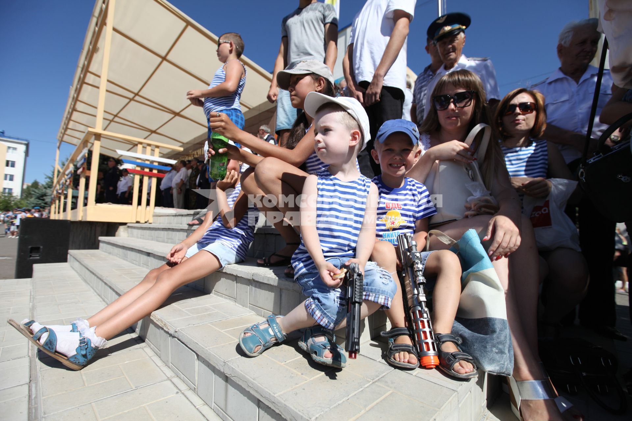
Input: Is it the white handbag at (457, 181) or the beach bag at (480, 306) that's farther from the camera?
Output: The white handbag.
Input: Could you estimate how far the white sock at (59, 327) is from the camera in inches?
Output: About 37.3 inches from the camera.
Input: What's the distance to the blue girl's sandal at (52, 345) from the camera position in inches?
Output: 35.4 inches, roughly.
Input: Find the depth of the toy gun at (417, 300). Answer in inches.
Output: Roughly 34.1 inches from the viewpoint.
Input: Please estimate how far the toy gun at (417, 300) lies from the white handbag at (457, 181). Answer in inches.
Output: Around 16.9 inches, point to point.
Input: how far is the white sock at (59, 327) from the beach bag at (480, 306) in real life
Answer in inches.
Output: approx 44.3 inches
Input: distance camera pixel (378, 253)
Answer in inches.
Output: It's 36.5 inches away.
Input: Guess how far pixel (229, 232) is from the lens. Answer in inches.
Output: I'd say 53.4 inches.
